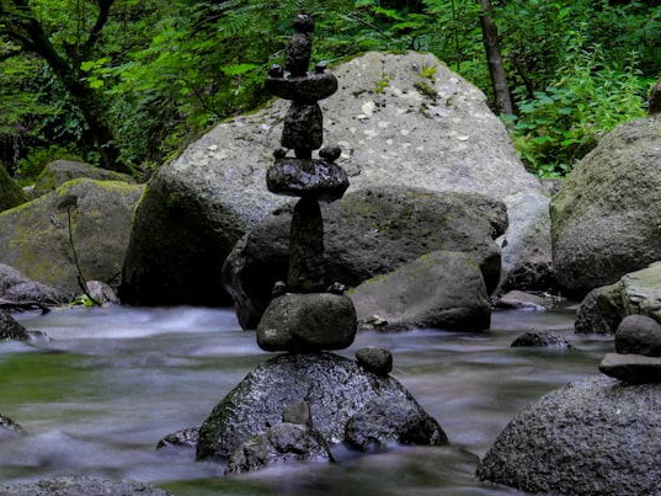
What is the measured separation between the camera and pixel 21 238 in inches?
411

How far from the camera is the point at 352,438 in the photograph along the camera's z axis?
4.47 meters

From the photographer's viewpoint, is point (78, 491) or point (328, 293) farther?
point (328, 293)

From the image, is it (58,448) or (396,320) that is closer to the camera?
(58,448)

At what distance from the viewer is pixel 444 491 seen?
3970 mm

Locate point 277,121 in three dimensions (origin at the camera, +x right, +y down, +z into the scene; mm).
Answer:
(-451, -1080, 9243)

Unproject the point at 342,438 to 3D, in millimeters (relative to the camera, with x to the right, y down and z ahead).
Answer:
(49, 776, 4492)

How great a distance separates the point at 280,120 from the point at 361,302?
7.86 feet

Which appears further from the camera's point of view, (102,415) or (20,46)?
(20,46)

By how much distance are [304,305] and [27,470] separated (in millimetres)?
1307

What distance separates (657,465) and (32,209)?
800cm

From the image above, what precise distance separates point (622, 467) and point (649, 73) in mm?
10220

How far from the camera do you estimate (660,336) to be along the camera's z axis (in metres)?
4.02

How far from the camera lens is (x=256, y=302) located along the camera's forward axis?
782cm

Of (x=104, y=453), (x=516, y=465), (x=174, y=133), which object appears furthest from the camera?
(x=174, y=133)

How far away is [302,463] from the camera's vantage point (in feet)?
13.9

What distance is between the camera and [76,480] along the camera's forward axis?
3354mm

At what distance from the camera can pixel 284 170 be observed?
461 centimetres

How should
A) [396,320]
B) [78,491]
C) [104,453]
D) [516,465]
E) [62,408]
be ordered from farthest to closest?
[396,320] > [62,408] > [104,453] > [516,465] > [78,491]

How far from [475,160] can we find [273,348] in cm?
522

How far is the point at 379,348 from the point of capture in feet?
15.5

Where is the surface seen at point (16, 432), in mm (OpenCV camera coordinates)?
(-1388, 814, 4847)

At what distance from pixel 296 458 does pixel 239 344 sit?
3245 mm
